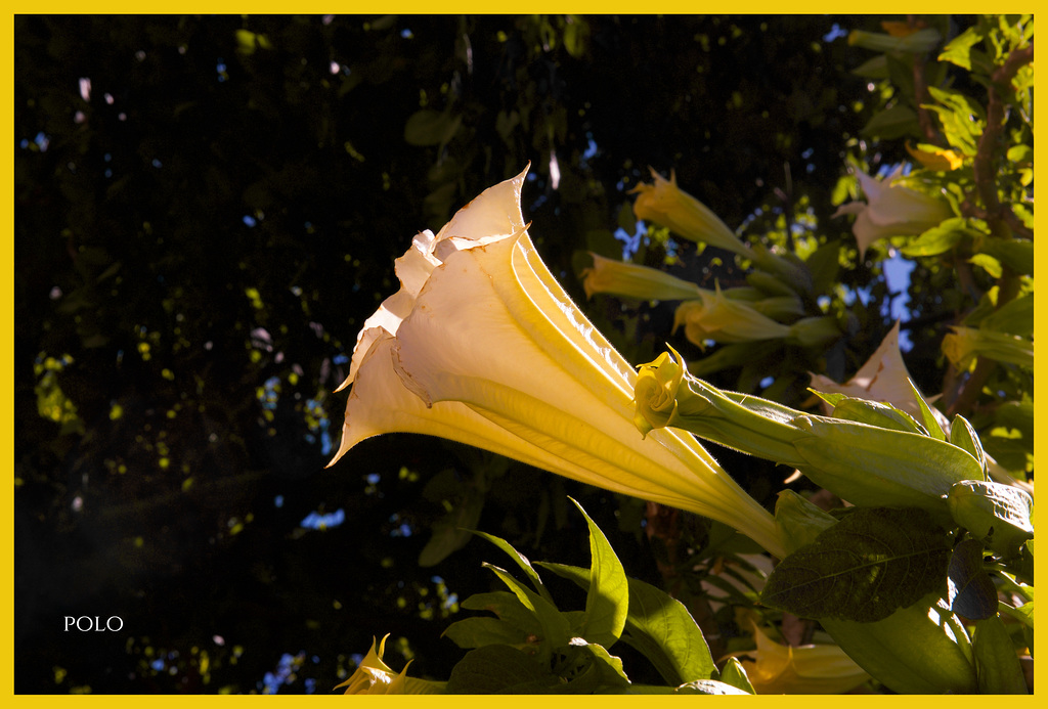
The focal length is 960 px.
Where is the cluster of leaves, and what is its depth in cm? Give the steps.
Position in the image: (580, 634)
Edge pixels: (448, 626), (736, 660)
Size in the image = sqrt((736 - 448)**2 + (660 - 626)**2) = 290 px
Real size ~ 12.0 cm
Distance from the camera = focal length * real size / size in the image = 960 * 12.0 / 290 = 39.7 cm
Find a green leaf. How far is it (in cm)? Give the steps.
Position in the image: (862, 567)
Edge pixels: (760, 599), (948, 539)
Size in the image = sqrt((948 - 760)**2 + (599 - 539)**2) = 197 px
Real size ~ 7.6 cm
Distance from the camera = focal length * real size / size in the image = 960 * 7.6 / 197 = 37.0 cm
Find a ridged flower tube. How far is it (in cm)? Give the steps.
Position in the image: (521, 370)
Edge pixels: (398, 273), (782, 549)
Size in the image = sqrt((782 - 398)**2 + (549 - 273)**2) = 473 px
Real size ~ 20.0 cm
Distance from the camera = focal length * real size / size in the image = 960 * 20.0 / 473 = 40.6 cm
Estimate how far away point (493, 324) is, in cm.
39.5
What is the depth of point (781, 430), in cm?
38.4
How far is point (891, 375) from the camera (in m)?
0.556
